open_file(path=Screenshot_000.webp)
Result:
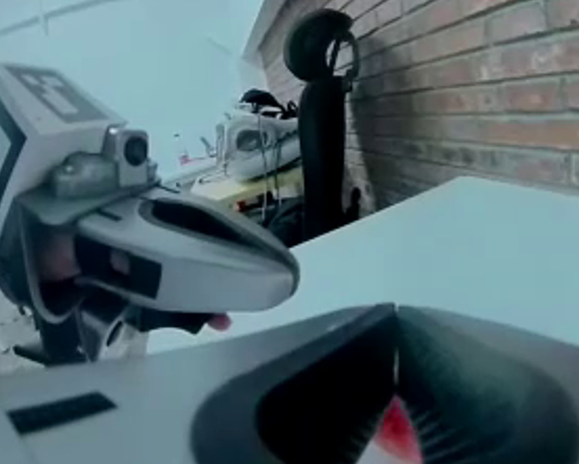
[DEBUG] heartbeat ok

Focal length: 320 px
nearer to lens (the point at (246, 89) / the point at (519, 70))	point at (519, 70)
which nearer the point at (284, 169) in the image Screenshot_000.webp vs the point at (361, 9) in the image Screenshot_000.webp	point at (361, 9) in the image Screenshot_000.webp
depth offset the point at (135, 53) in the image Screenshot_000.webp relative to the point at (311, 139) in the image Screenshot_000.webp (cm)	154.0
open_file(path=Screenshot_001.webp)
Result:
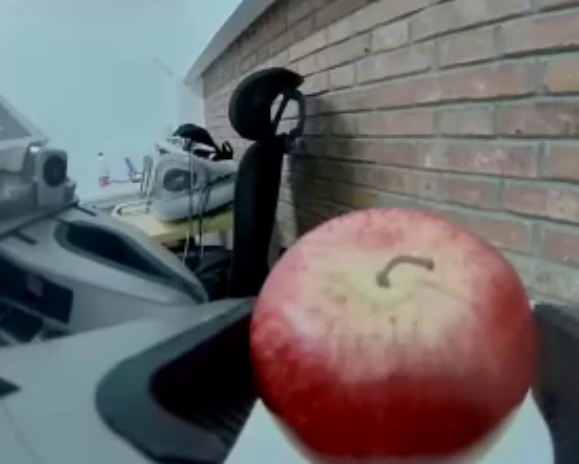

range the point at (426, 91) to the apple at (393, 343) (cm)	53.2
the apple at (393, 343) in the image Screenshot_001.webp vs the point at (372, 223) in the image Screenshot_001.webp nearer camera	apple at (393, 343) in the image Screenshot_001.webp
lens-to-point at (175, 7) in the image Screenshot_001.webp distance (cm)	206.5
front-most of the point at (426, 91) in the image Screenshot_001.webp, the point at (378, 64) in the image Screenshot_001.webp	point at (426, 91) in the image Screenshot_001.webp
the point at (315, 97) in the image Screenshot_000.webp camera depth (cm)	56.5
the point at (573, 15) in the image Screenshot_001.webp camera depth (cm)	21.6
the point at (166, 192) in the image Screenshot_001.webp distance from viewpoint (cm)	108.5
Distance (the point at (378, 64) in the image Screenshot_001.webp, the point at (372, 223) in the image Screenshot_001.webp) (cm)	60.8
